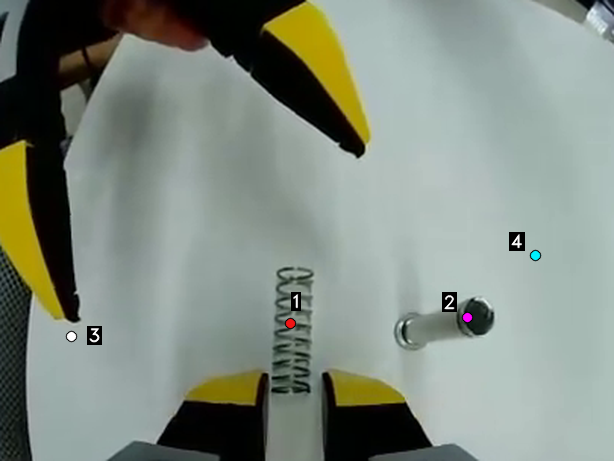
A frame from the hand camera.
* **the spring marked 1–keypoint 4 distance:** 14.2 cm
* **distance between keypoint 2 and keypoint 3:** 17.2 cm
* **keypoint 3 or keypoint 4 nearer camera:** Keypoint 3
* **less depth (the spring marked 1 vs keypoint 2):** Keypoint 2
